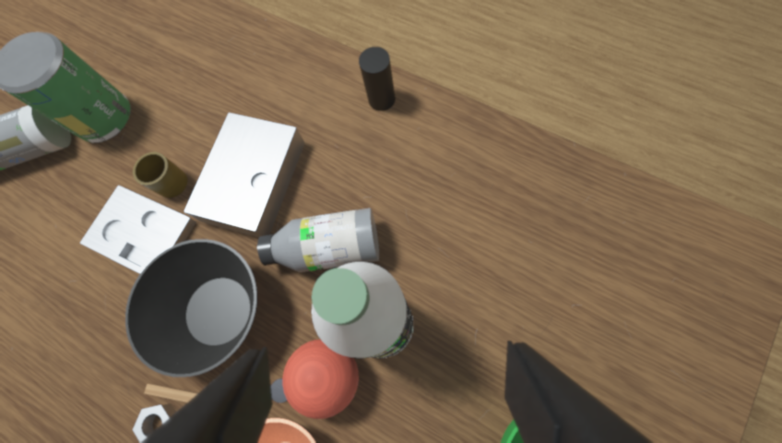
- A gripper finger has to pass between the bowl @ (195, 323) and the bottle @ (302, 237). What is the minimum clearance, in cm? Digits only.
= 1.5
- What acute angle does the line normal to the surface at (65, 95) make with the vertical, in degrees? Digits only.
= 90
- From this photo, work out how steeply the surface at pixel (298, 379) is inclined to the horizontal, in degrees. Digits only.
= 21
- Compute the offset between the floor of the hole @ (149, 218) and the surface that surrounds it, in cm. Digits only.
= 0.7
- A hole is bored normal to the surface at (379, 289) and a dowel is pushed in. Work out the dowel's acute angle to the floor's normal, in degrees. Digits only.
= 65
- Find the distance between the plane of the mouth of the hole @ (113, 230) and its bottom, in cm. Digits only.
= 0.5
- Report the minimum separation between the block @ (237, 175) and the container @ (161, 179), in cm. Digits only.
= 3.4
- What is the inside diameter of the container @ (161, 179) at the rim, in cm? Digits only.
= 3.4
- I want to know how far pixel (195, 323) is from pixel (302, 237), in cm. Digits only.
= 15.0
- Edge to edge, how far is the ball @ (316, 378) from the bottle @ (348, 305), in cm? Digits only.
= 0.5
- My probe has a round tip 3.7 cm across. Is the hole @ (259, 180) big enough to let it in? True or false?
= false
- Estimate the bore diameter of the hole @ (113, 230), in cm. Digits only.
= 2.6
